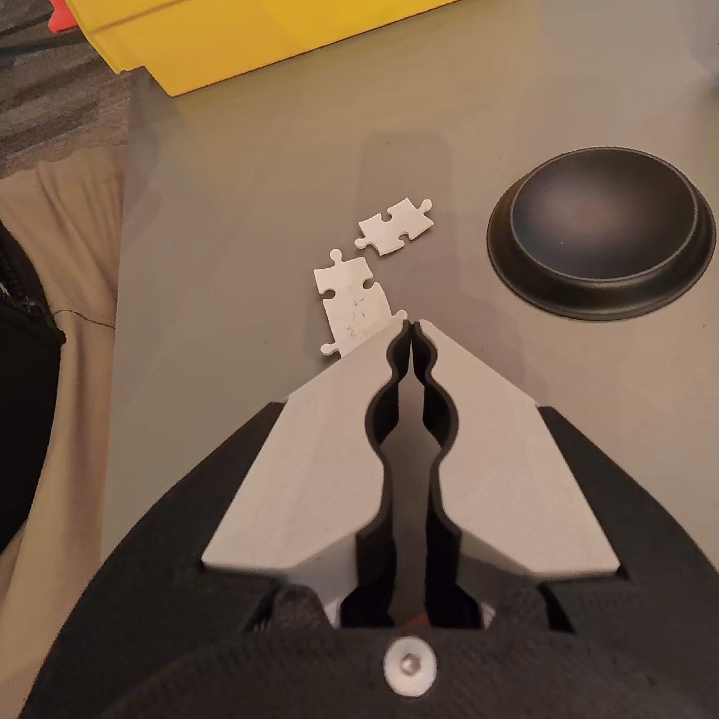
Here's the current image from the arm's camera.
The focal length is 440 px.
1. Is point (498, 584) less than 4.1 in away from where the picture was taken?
Yes.
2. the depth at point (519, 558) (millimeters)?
62 mm.
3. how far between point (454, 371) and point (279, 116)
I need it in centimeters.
25.0 cm.
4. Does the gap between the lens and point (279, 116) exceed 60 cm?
No.
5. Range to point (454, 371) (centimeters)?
10.4 cm.
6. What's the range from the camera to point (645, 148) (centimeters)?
19.0 cm.
